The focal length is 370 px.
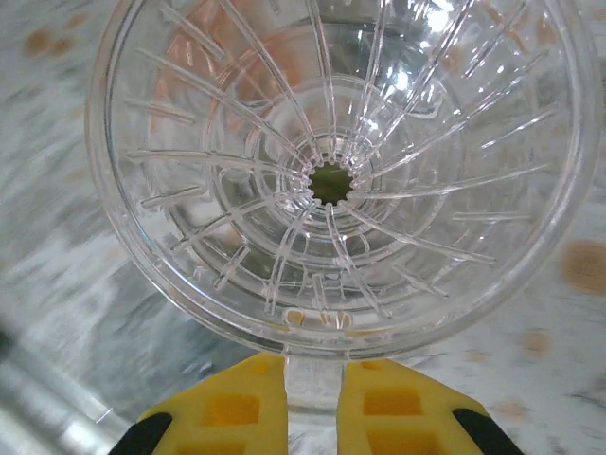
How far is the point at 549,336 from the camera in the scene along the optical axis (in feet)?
0.814

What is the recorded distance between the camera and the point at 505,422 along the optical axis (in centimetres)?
23.9

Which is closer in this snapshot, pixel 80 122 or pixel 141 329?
pixel 141 329

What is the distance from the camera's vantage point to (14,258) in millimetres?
357

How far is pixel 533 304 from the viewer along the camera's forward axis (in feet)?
0.839

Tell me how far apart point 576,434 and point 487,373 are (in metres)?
0.059

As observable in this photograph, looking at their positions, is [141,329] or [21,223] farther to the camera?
[21,223]

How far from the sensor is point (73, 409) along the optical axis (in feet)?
0.982

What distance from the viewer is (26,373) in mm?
318

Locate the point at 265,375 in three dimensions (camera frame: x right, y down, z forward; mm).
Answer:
(-8, 31, 76)

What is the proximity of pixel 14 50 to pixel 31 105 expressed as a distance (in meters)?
0.097

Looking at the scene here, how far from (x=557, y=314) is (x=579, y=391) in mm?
49

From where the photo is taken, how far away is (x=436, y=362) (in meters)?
0.257

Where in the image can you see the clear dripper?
(331,171)

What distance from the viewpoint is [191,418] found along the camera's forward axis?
0.217 ft

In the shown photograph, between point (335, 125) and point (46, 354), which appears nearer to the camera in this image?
point (335, 125)

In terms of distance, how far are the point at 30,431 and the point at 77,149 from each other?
10.33 inches

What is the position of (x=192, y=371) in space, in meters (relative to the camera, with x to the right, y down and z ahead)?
(-0.089, 0.113, 0.290)
